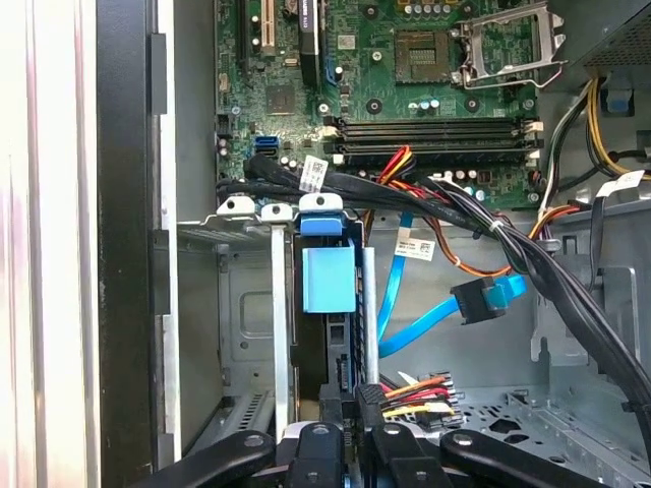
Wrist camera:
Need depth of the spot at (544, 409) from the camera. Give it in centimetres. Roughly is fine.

30 cm

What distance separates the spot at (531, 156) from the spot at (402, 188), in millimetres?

105 mm

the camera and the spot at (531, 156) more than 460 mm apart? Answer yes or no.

No

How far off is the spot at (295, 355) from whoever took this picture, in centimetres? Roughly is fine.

17 cm

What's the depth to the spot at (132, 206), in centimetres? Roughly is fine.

15 cm

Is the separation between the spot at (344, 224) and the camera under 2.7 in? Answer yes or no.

No

